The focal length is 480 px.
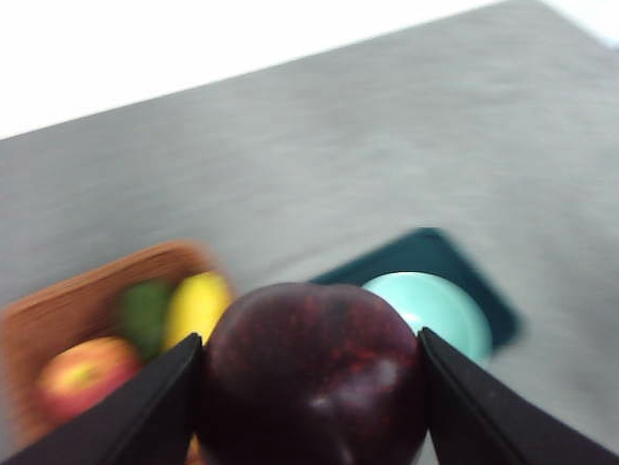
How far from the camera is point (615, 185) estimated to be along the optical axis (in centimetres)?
68.2

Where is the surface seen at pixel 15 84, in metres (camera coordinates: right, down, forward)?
(-0.344, -0.174, 0.572)

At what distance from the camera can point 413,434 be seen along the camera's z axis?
100 millimetres

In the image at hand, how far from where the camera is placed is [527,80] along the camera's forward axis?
0.81m

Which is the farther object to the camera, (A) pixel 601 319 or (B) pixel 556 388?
(A) pixel 601 319

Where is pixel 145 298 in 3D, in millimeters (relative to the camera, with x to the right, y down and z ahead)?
(-146, 59, 436)

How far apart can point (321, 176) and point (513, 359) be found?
1.023 ft

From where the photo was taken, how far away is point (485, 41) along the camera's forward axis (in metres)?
0.86

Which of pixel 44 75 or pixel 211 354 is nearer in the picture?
pixel 211 354

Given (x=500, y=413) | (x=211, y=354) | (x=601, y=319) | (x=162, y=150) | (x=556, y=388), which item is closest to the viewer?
(x=500, y=413)

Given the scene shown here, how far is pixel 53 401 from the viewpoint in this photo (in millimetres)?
378

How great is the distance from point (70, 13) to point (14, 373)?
0.38 meters

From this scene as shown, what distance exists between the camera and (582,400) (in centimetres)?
49.7

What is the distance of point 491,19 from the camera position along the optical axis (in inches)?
35.66

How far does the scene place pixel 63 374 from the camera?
385 mm

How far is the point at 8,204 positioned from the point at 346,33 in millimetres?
551

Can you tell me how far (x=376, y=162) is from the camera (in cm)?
66.0

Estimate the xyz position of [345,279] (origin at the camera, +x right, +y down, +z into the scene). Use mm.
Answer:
(40, 53, 548)

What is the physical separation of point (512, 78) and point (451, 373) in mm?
823

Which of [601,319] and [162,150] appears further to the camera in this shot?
[162,150]

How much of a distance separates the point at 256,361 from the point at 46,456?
3.9cm

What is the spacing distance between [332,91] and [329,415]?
0.69 m

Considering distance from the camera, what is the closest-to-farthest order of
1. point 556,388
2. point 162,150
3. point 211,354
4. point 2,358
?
point 211,354 < point 2,358 < point 556,388 < point 162,150
